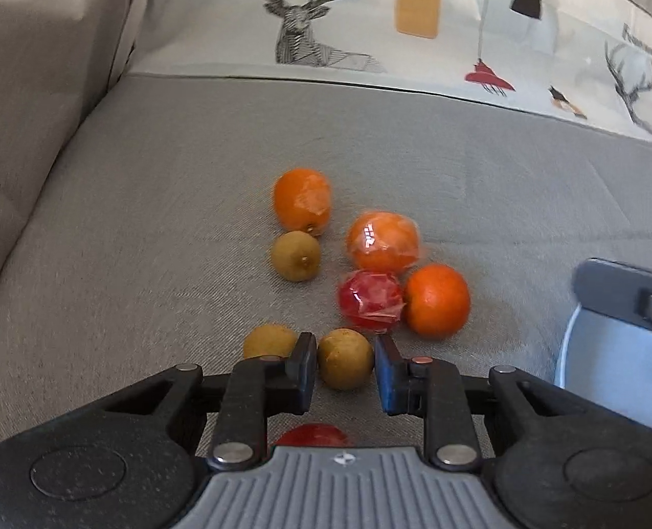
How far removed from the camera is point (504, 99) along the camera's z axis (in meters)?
0.40

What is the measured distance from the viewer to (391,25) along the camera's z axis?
0.40 meters

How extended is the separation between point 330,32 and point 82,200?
1.105ft

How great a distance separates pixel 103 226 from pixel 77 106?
106 mm

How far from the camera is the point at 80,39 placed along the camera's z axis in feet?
0.58

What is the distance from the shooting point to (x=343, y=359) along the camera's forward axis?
0.14 meters

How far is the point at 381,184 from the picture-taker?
0.27 m

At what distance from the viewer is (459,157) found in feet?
1.01

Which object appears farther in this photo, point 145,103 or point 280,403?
point 145,103

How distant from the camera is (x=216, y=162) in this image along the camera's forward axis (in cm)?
25.2

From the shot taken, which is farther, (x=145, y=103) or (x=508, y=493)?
(x=145, y=103)

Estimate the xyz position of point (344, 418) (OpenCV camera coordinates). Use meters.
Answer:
(0.008, 0.071, 0.165)

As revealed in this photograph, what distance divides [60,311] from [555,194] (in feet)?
1.26

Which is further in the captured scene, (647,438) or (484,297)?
(484,297)

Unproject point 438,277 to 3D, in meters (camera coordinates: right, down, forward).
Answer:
(0.055, 0.007, 0.182)

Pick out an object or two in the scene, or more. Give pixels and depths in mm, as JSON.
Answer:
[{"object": "blue plate", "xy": [629, 384], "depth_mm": 185}, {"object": "printed backrest cover", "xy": [383, 12], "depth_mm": 394}, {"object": "brown kiwi-like fruit", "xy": [344, 358], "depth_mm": 142}, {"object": "wrapped red fruit", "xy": [371, 301], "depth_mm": 180}]

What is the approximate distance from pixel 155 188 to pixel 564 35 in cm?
59.6

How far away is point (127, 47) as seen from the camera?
27.7cm
